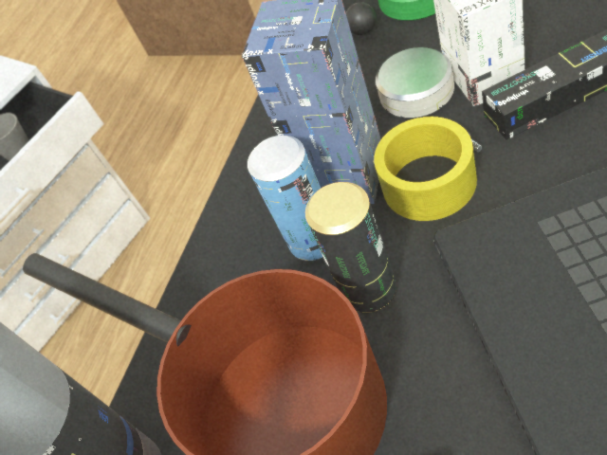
**The can located at (352, 245) — how wide is it in reality?
a: 0.051 metres b: 0.243 metres c: 0.111 metres**
a

**Estimate how far the box located at (315, 87) lies from the can located at (352, 245) in the physical scene.
a: 0.144 metres b: 0.067 metres**
a

**What's the grasp width for the roll of tape located at (418, 146)?
a: 0.196 metres b: 0.092 metres**
b

**Which one is farther, camera-wise: the can located at (352, 245) or the roll of tape located at (418, 146)?
a: the can b: the roll of tape**
b

**the depth at the box located at (315, 87)?
a: 0.593 metres b: 2.287 metres c: 4.491 metres d: 1.165 metres**
a

